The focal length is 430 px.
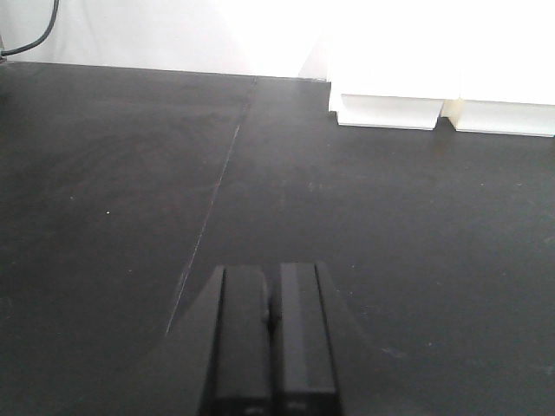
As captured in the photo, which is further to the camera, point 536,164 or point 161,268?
point 536,164

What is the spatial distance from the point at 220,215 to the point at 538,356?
26.8cm

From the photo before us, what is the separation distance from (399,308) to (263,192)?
180mm

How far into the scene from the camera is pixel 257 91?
698 mm

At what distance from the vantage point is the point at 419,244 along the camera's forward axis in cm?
37.8

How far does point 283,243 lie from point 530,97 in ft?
1.264

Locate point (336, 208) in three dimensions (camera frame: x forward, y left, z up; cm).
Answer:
(42.1, -6.7, -2.0)

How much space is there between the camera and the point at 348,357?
77 mm

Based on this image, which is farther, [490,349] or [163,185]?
[163,185]

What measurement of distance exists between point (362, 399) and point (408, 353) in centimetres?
24.4

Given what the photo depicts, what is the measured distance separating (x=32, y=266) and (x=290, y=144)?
31.2cm

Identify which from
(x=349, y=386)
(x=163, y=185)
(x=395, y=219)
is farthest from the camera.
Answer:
(x=163, y=185)

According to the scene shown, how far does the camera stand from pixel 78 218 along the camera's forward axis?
39.5 centimetres

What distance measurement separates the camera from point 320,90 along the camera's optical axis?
0.713 metres

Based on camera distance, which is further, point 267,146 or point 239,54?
point 239,54

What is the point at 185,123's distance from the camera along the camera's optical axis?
58.0cm

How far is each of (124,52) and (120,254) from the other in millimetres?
536

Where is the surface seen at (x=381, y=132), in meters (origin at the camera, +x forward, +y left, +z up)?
(0.577, -0.150, 0.076)

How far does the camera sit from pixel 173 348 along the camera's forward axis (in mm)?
79

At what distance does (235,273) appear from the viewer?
0.109m

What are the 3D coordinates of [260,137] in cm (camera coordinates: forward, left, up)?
(55.2, 1.1, 6.6)

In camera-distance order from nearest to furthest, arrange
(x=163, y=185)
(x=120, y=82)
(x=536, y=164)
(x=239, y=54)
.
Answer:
(x=163, y=185), (x=536, y=164), (x=120, y=82), (x=239, y=54)

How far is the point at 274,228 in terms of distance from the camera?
0.391 metres
